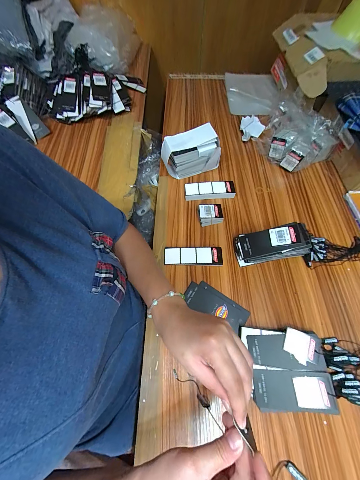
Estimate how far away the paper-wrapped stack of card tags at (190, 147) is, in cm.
47.3
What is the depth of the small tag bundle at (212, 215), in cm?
43.9
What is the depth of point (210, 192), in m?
0.457
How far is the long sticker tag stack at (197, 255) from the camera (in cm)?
40.5
